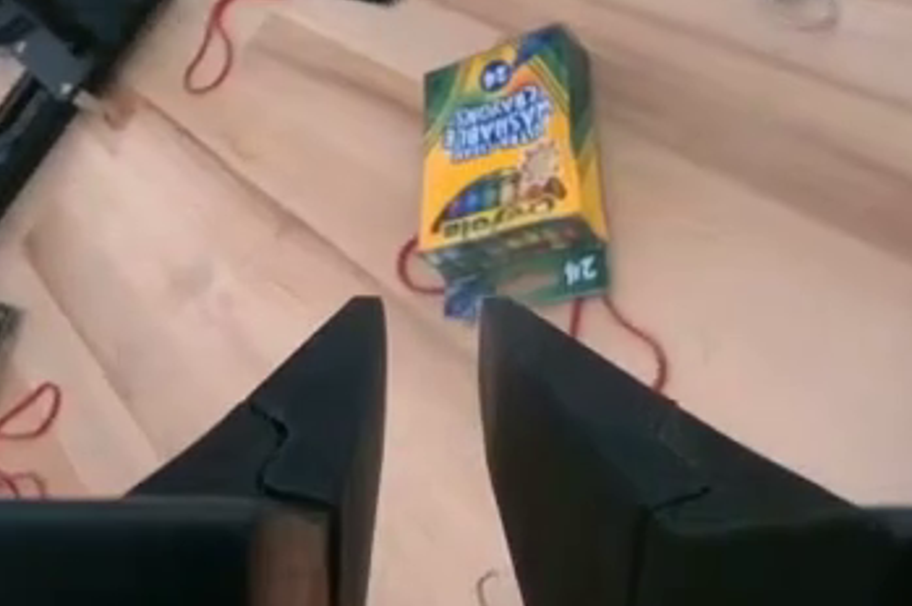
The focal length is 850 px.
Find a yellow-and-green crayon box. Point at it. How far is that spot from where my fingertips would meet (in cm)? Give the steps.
Where the fingertips would meet: pixel (445, 328), depth ≈ 10.9 cm
Yellow-and-green crayon box: pixel (513, 233), depth ≈ 33.0 cm
Forward = object depth - fingertip depth = 33.0 - 10.9 = 22.1 cm
Right of the fingertips ≈ 4.8 cm
Down from the fingertips ≈ 0.1 cm
Straight-line distance = √(forward² + right² + down²) = √(22.1² + 4.8² + 0.1²) = 22.6 cm
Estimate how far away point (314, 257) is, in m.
0.42
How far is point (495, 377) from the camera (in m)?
0.10
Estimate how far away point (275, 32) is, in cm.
52.9
